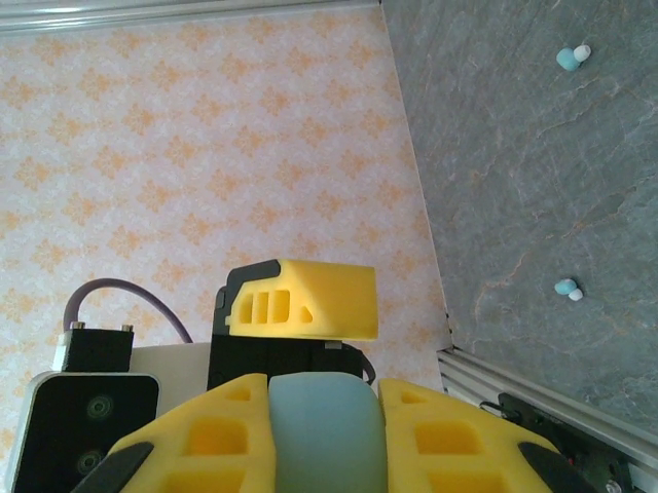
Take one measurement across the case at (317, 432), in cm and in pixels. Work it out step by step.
Real size ≈ 2.0 cm
Edge pixels: (272, 432), (384, 432)
Size in pixels = 384 - 272 = 112 px
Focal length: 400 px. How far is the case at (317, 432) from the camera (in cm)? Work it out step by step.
Distance = focal length * real size / size in pixels = 400 * 2.0 / 112 = 7.1 cm
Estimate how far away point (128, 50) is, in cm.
72.0
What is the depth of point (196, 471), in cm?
5.8
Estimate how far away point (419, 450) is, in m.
0.063
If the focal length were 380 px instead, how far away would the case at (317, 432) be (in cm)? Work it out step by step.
Distance = focal length * real size / size in pixels = 380 * 2.0 / 112 = 6.8 cm
